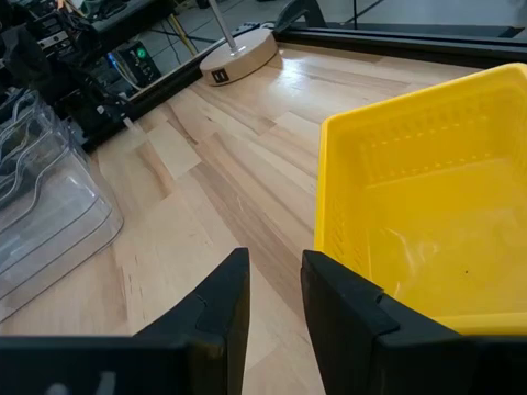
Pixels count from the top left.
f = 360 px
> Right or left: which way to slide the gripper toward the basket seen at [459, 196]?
Right.
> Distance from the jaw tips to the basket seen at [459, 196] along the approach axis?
~11.1 centimetres.
